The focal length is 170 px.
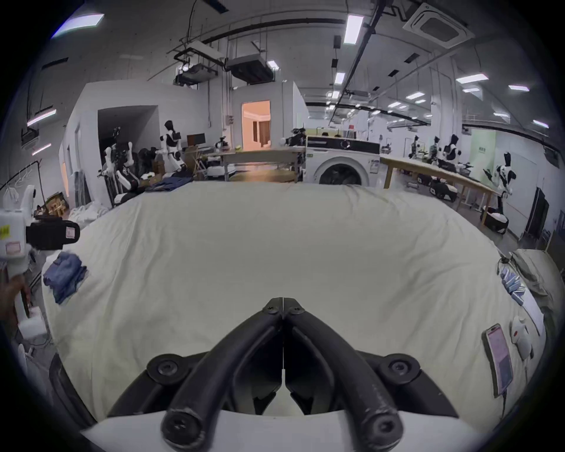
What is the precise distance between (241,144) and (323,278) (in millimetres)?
6744

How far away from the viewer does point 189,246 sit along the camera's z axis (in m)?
0.391

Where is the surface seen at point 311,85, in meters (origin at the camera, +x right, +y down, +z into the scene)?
(1.389, -6.618, 6.006)

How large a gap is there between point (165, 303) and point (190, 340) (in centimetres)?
9.4

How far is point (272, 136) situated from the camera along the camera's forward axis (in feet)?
18.496

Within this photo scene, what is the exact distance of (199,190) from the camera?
2.773 ft

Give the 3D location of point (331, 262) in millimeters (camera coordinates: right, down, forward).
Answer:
(103, 77, 336)

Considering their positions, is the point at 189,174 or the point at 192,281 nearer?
the point at 192,281

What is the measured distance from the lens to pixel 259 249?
382mm

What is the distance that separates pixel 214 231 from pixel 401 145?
7.961 metres

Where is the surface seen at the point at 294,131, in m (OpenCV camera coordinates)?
(0.198, -1.556, 2.468)

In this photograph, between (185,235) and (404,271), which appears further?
(185,235)

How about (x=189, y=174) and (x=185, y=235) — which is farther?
(x=189, y=174)

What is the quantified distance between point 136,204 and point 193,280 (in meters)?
0.770

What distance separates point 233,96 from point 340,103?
15.630ft

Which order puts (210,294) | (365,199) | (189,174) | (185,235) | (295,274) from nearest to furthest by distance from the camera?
1. (210,294)
2. (295,274)
3. (185,235)
4. (365,199)
5. (189,174)

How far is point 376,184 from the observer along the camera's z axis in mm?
1202

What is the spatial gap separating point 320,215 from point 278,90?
644.4cm

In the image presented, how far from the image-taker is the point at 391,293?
24.9 cm

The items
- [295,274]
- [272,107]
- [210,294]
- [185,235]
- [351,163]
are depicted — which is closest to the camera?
[210,294]

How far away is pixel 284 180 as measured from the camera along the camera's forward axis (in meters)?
1.577

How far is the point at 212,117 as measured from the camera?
4.891 meters

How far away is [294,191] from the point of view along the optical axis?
77.5 cm
